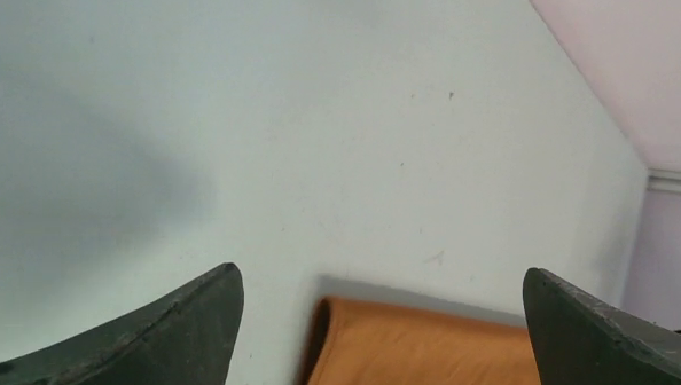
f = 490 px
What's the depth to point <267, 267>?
About 0.186 metres.
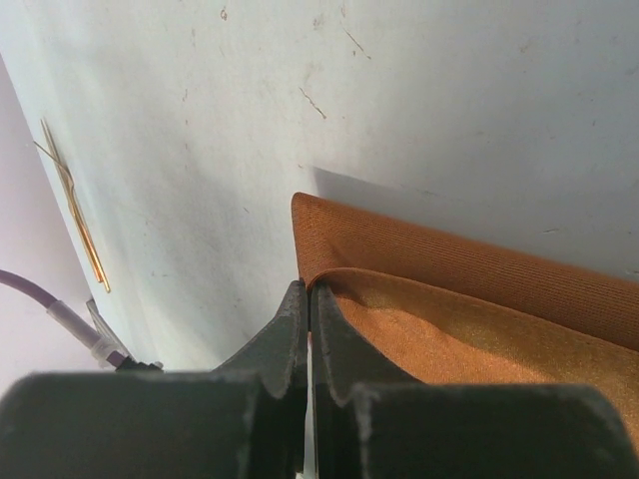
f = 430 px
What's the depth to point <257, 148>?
About 0.187 metres.
